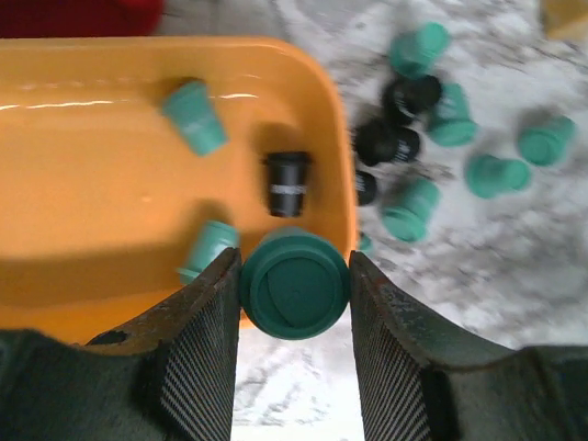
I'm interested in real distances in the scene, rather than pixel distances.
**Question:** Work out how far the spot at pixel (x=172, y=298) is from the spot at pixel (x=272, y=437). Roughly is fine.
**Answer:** 253 millimetres or so.

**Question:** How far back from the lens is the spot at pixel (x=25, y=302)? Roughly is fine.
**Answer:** It's 269 millimetres away.

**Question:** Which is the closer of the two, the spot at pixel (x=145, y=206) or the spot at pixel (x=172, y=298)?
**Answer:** The spot at pixel (x=172, y=298) is the nearer one.

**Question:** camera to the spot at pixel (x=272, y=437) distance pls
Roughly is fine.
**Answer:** The camera is 311 millimetres from the spot at pixel (x=272, y=437).

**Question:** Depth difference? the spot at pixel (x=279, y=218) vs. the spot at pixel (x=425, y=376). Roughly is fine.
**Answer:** It's 244 millimetres farther away.

